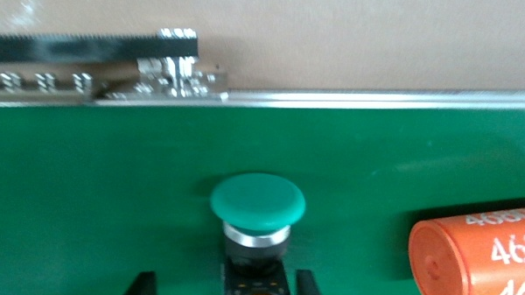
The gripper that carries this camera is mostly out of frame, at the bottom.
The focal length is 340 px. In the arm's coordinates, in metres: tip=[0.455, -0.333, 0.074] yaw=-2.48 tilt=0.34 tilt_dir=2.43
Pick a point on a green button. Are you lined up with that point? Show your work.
Green button: at (263, 202)
Spot straight below the gripper: (226, 286)
Error right in the picture ≈ 0.018 m
Error up in the picture ≈ 0.048 m
Picture right, in the arm's axes = (cos(yaw), sin(yaw)) = (cos(-2.48), sin(-2.48)) = (-0.789, -0.614)
Picture up, in the arm's axes = (-sin(yaw), cos(yaw)) = (0.614, -0.789)
Move = error right · picture right + error up · picture up = 0.018 · (-0.789, -0.614) + 0.048 · (0.614, -0.789) = (0.015, -0.049) m
Goal = tip + move = (0.455, -0.333) + (0.015, -0.049) = (0.470, -0.382) m
Length of the move = √(0.015² + (-0.049)²) = 0.051 m
Lined up (within 0.02 m)? 0.051 ≥ 0.02, so no
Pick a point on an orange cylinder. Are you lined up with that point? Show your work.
Orange cylinder: at (467, 258)
Spot straight below the gripper: (226, 286)
Error right in the picture ≈ 0.106 m
Error up in the picture ≈ 0.022 m
Picture right, in the arm's axes = (cos(yaw), sin(yaw)) = (cos(-2.48), sin(-2.48)) = (-0.789, -0.614)
Picture up, in the arm's axes = (-sin(yaw), cos(yaw)) = (0.614, -0.789)
Move = error right · picture right + error up · picture up = 0.106 · (-0.789, -0.614) + 0.022 · (0.614, -0.789) = (-0.070, -0.082) m
Goal = tip + move = (0.455, -0.333) + (-0.070, -0.082) = (0.385, -0.415) m
Length of the move = √((-0.070)² + (-0.082)²) = 0.108 m
Lined up (within 0.02 m)? 0.108 ≥ 0.02, so no
